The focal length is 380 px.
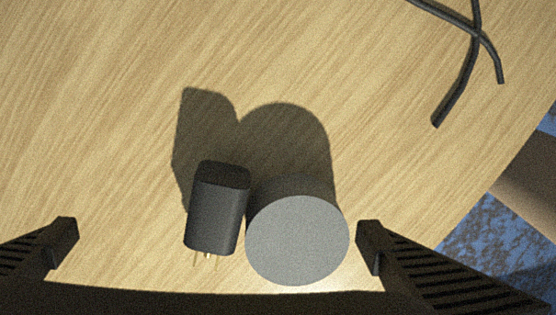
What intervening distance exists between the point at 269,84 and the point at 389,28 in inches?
2.96

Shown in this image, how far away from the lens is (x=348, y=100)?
211 millimetres

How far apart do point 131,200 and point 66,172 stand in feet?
0.15

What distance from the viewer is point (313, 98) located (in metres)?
0.21

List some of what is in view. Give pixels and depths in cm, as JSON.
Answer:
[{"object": "charger", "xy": [216, 208], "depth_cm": 18.8}, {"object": "cylinder", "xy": [295, 230], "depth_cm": 19.5}]

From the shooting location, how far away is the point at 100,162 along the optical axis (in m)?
0.21

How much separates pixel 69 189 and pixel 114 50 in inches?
3.73

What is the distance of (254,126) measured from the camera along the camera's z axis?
0.21 metres

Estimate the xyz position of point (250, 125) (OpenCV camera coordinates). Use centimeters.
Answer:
(-1.5, -1.8, 21.2)

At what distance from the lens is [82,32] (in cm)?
18.9

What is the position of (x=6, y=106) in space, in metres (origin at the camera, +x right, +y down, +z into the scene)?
(-0.172, -0.032, 0.197)

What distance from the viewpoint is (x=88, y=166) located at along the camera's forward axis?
21.3 centimetres

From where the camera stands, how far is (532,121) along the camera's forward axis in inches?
8.76

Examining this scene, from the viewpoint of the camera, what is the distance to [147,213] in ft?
0.74

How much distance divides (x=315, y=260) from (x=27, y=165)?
190mm
